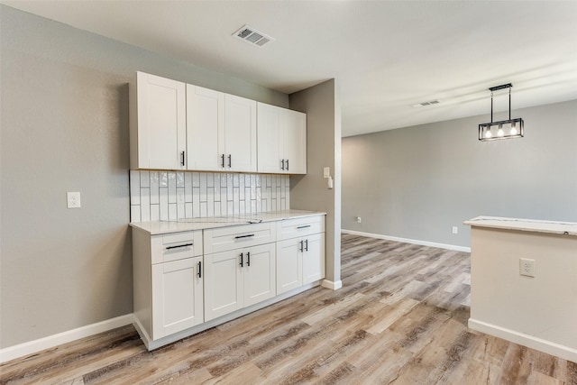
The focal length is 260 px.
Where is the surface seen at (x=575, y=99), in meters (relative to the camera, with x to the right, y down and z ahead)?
(4.23, -1.37, 3.88)

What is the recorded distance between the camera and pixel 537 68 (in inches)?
112

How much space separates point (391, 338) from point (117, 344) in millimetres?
2237

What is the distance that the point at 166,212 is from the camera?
102 inches

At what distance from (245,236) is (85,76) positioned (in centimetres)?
193

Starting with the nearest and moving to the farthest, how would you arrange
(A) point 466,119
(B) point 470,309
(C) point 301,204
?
(B) point 470,309 → (C) point 301,204 → (A) point 466,119

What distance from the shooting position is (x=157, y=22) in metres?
2.05

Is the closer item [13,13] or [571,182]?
[13,13]

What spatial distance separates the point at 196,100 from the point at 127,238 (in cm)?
142

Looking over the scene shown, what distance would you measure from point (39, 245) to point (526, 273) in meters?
3.80

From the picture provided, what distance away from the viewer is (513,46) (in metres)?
2.40

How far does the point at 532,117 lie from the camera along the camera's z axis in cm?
426

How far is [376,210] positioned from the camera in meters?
6.17

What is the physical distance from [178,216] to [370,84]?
2.77 metres

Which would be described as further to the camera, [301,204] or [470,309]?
[301,204]

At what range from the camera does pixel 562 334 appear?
6.38 ft

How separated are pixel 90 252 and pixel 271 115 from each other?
7.32 ft

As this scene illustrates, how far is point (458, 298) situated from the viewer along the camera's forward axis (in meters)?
2.96

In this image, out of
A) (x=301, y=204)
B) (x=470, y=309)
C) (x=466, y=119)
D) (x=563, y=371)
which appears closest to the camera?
(x=563, y=371)

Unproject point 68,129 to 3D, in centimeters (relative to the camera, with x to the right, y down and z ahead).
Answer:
(-178, -51, 214)

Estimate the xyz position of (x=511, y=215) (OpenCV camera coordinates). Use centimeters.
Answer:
(377, 40, 445)

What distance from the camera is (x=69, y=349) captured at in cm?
204

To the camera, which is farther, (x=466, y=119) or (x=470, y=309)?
(x=466, y=119)
